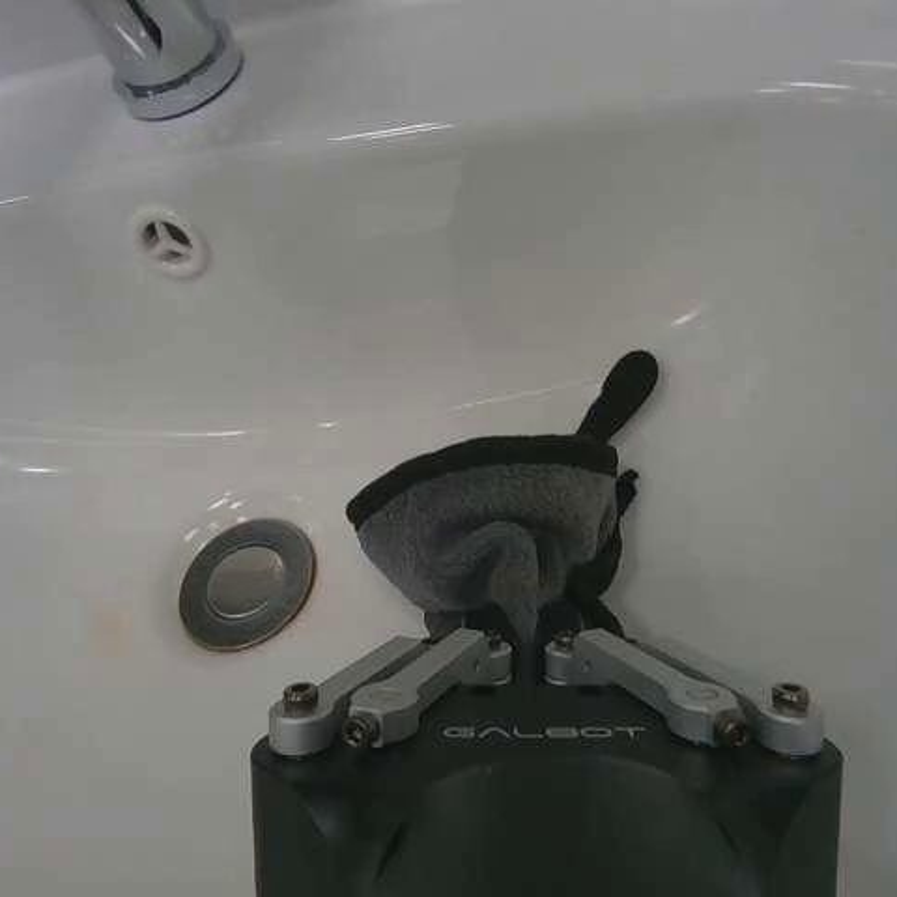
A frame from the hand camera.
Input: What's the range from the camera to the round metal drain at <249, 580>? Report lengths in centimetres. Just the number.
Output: 29.9
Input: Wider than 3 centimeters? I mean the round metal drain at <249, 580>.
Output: Yes.
